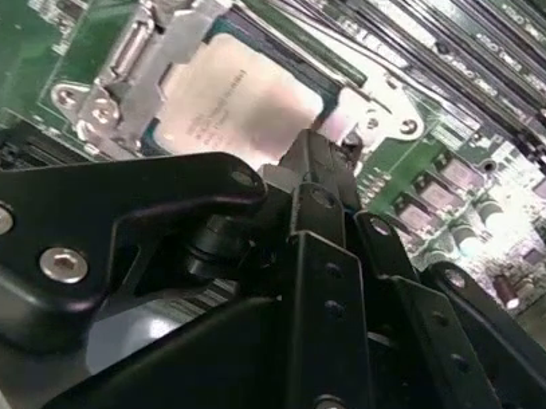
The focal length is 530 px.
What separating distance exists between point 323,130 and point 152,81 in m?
0.06

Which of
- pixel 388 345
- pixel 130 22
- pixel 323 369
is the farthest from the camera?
pixel 130 22

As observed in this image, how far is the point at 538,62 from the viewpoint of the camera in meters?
0.16

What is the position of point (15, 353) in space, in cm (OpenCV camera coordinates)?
(-3.3, 1.9, 6.9)

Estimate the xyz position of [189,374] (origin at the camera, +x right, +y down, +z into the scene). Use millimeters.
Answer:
(-11, 22, 69)

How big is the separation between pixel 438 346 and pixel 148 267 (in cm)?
5.5

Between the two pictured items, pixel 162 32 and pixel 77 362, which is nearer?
pixel 77 362

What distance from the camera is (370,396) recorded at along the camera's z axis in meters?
0.07

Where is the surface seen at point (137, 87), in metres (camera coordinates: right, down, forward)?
(-0.041, -0.036, 0.162)

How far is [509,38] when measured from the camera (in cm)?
15.5

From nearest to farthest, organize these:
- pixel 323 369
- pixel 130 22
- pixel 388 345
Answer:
pixel 323 369 < pixel 388 345 < pixel 130 22

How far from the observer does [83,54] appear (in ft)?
0.54

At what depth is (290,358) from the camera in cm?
7.1

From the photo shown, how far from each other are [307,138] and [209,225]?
0.192 ft

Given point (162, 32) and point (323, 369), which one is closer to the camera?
point (323, 369)

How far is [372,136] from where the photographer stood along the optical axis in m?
0.17

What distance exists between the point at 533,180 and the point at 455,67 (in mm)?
53

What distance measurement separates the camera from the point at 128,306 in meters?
0.10

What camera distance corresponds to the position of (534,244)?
7.72 inches

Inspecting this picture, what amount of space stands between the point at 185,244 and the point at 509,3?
116 mm

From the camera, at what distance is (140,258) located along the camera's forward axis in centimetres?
9.7

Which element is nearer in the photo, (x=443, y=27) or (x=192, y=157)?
(x=192, y=157)
